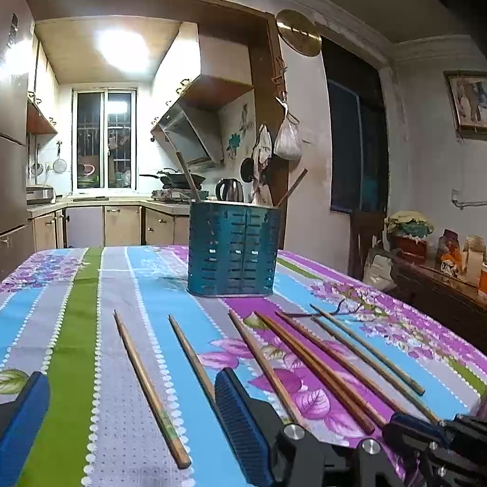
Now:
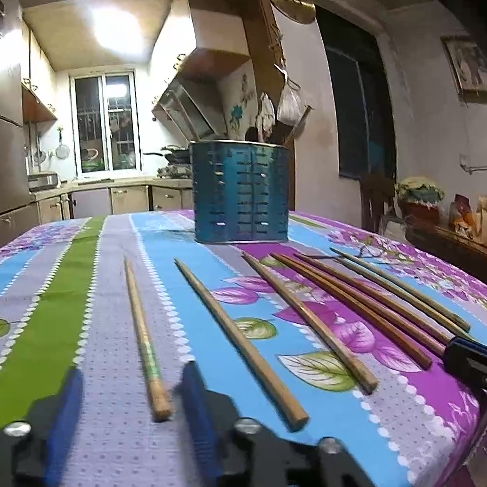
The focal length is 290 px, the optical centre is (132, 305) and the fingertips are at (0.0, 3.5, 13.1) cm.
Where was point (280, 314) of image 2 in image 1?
[255, 381]
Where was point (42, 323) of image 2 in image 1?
[59, 381]
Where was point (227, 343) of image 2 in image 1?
[213, 416]
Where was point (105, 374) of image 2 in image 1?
[118, 437]
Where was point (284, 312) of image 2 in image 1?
[258, 379]
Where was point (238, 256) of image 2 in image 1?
[225, 313]
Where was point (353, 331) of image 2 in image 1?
[313, 398]
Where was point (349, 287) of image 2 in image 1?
[318, 353]
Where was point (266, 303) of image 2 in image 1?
[244, 370]
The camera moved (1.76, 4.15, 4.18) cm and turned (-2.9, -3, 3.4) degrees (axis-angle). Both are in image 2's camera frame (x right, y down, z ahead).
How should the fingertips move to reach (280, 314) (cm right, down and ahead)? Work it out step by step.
Match in image 1: (255, 381)
Lens distortion: too large to triangulate
Depth by eye ≈ 18.2 cm
Right of the camera ≈ 10.3 cm
Down from the camera ≈ 0.6 cm
From the fingertips = (right, down, depth) - fingertips = (10.3, 0.6, 18.2) - (0.0, 3.5, 13.1) = (10.3, -2.9, 5.1) cm
Between the fingers? no
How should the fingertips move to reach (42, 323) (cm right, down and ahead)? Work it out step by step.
Match in image 1: (59, 381)
Lens distortion: too large to triangulate
Depth by eye ≈ 19.7 cm
Right of the camera ≈ -6.3 cm
Down from the camera ≈ 1.3 cm
From the fingertips = (right, down, depth) - fingertips = (-6.3, 1.3, 19.7) - (0.0, 3.5, 13.1) = (-6.3, -2.2, 6.6) cm
Between the fingers? no
